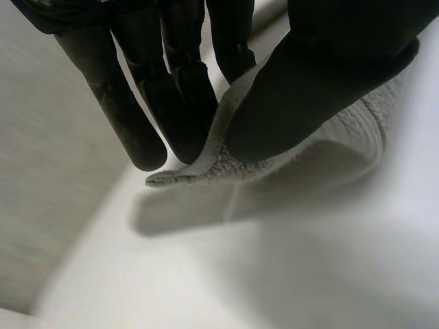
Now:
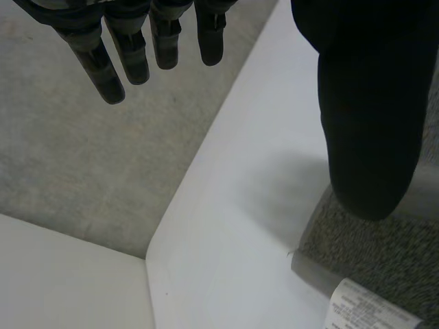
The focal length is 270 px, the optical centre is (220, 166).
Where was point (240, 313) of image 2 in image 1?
out of view
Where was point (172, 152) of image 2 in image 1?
[83, 197]
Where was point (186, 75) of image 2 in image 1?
[106, 125]
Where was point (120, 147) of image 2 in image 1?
[24, 188]
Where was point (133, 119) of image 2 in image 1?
[44, 161]
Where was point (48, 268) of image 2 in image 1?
out of view
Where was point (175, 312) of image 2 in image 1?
out of view
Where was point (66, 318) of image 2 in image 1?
out of view
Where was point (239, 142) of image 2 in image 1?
[148, 188]
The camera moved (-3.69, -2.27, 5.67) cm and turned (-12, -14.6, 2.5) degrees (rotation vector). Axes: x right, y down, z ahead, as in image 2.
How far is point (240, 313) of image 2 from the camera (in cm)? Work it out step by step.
Same point in image 1: out of view, so can't triangulate
Depth by eye ≈ 27.8 cm
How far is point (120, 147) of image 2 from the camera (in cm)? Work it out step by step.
Same point in image 1: (24, 188)
Lens distortion: small
Corrected for the turn = (24, 188) rotated by (12, 14.6, -2.5) degrees = (114, 138)
Shift in y = 138 - 147 = -9 px, too small to triangulate
Depth by eye ≈ 57.0 cm
